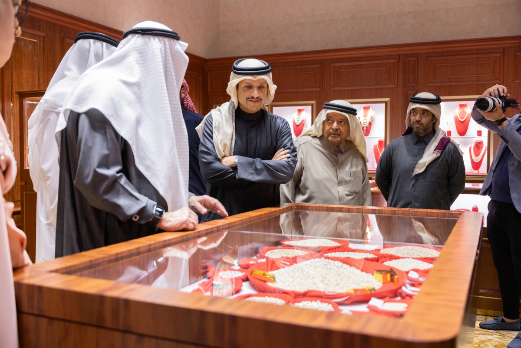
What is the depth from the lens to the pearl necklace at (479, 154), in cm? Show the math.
Opposite edges: (469, 149), (486, 149)
Physical size parallel to the image plane ≈ 21.9 cm
Size in pixels = 486 - 469 = 17 px
Focal length ≈ 460 px
Distance = focal length × physical size / size in pixels = 460 × 21.9 / 17 = 592.6 cm
